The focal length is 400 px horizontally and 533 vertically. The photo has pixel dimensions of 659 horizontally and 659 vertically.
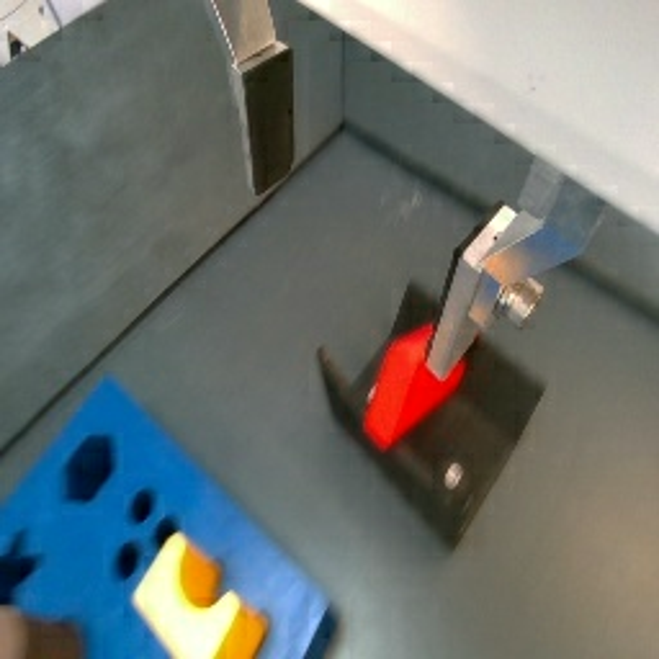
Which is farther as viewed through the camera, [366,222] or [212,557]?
[366,222]

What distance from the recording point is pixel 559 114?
6.4 cm

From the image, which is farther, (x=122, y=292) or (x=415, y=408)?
(x=122, y=292)

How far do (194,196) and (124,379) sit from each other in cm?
16.0

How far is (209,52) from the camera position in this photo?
43.5 centimetres

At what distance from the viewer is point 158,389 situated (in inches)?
14.93

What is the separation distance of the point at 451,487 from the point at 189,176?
34.6 centimetres

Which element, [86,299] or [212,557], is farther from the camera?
[86,299]

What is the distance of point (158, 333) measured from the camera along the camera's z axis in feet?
1.35

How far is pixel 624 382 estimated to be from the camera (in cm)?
31.0

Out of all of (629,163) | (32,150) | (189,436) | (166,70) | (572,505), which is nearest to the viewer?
(629,163)

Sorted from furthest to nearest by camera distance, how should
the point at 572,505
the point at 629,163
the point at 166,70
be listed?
the point at 166,70 > the point at 572,505 > the point at 629,163

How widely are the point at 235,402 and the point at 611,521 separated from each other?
0.29 meters

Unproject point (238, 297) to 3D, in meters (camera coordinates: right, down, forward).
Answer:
(-0.086, -0.027, 0.414)

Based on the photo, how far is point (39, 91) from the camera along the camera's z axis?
37.7cm

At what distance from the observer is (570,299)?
0.35 metres

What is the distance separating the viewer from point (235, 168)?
1.477 ft

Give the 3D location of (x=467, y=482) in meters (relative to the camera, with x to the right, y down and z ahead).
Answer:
(0.105, 0.081, 0.290)

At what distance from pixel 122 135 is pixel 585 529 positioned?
0.47 m

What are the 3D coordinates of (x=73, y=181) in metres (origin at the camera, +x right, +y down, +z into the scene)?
(-0.241, -0.110, 0.388)

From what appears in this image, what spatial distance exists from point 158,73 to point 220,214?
4.84 inches

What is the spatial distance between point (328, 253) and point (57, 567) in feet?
0.98

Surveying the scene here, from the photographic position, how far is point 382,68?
46.6 centimetres
